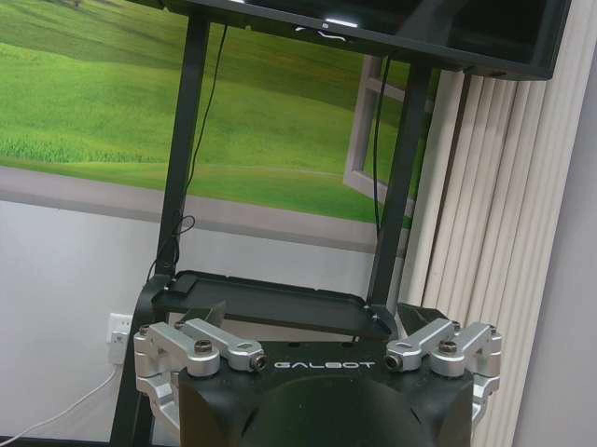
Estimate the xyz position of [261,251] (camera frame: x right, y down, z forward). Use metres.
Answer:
(-0.088, 0.069, 0.999)

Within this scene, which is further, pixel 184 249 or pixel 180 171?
pixel 184 249

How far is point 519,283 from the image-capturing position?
0.934 meters

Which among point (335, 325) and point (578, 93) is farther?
point (578, 93)

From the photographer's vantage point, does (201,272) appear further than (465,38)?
Yes

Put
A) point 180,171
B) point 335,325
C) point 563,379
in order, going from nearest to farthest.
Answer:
point 335,325 < point 180,171 < point 563,379

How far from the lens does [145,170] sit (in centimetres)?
93.3

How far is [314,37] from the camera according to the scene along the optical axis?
738mm

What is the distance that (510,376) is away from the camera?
0.963 metres

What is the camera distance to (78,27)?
0.873 metres

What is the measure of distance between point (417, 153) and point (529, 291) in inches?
18.16

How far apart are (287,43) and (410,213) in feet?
1.832

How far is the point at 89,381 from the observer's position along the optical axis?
98.5cm

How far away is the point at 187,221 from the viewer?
3.171 feet

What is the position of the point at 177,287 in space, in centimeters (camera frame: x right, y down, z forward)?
(-25.6, 13.4, 80.4)

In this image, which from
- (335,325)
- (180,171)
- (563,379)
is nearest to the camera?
(335,325)

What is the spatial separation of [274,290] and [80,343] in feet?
1.798

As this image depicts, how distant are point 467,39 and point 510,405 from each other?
92.3 centimetres

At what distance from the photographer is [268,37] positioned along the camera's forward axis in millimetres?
924

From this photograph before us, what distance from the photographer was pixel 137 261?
0.960 meters

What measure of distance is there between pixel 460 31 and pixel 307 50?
1.226 feet

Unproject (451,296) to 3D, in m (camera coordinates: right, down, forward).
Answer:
(0.397, 0.176, 0.916)

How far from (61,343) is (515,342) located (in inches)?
47.23
